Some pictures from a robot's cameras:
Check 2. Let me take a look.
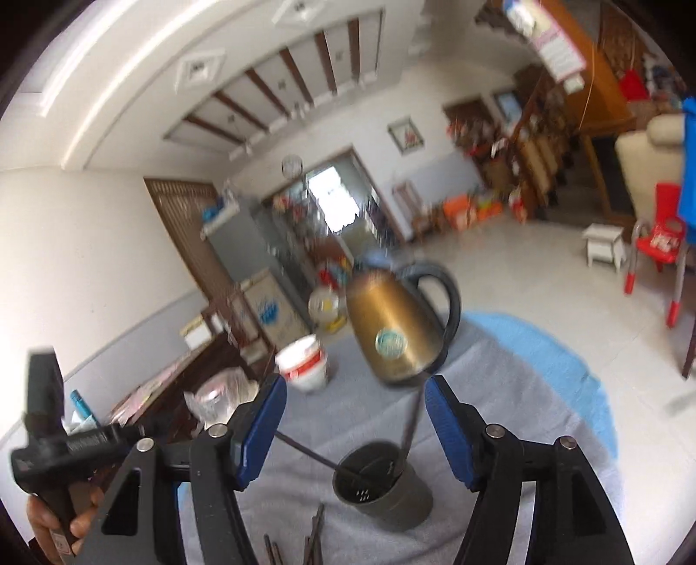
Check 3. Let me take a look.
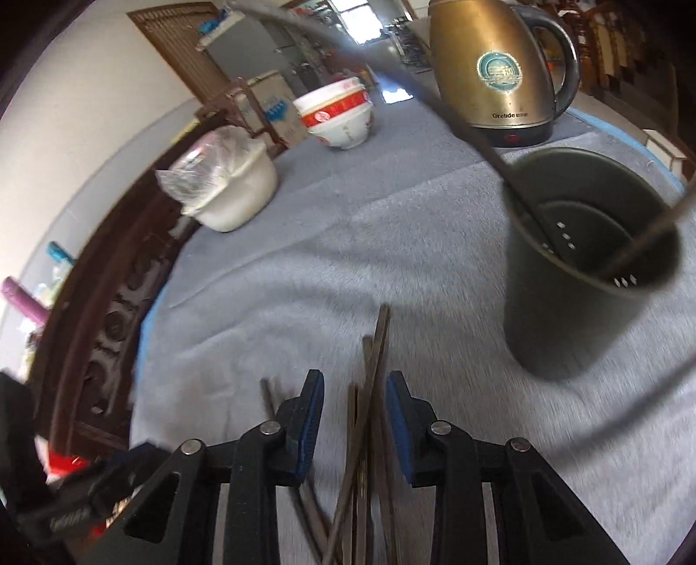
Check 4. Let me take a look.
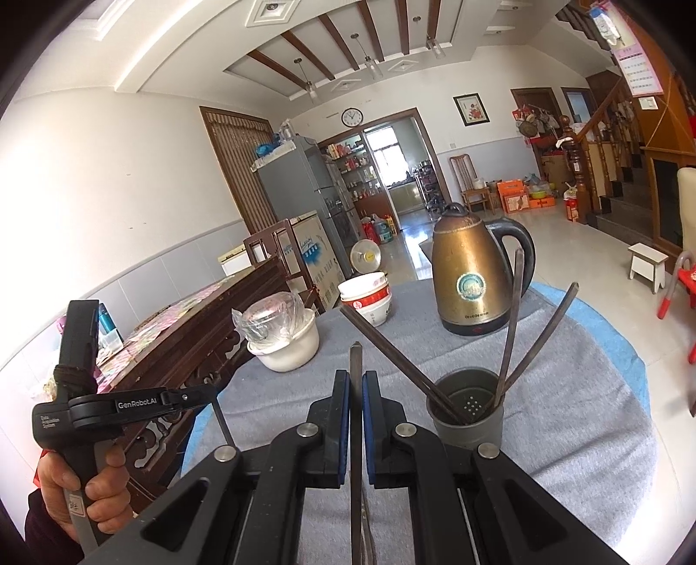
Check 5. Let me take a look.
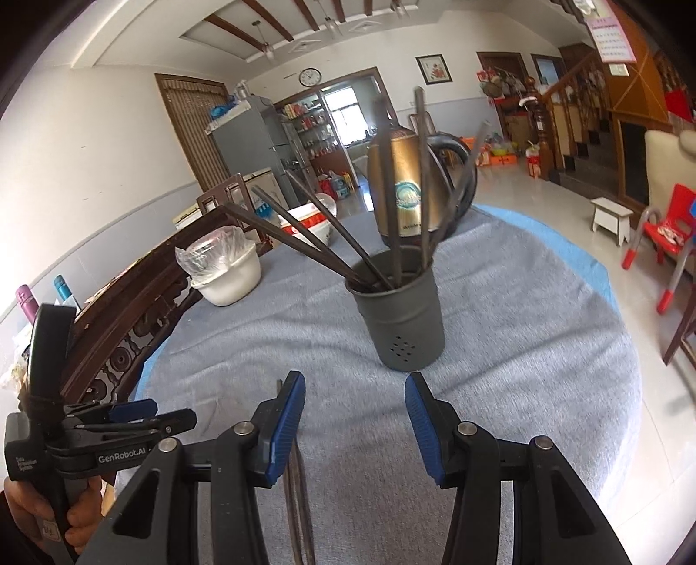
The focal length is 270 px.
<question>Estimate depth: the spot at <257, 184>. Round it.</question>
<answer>2.0m</answer>
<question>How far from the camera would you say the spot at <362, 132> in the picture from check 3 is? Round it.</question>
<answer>0.4m</answer>
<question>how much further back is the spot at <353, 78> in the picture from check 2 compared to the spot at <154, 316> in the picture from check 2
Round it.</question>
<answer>1.2m</answer>
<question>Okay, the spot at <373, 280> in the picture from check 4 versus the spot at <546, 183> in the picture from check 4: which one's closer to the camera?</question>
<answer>The spot at <373, 280> in the picture from check 4</answer>
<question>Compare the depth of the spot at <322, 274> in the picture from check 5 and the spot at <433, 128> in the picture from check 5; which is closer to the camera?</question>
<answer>The spot at <322, 274> in the picture from check 5</answer>
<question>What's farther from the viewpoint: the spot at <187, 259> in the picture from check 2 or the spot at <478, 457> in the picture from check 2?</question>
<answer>The spot at <187, 259> in the picture from check 2</answer>
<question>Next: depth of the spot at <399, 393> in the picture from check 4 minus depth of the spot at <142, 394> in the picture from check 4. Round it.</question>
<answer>0.3m</answer>
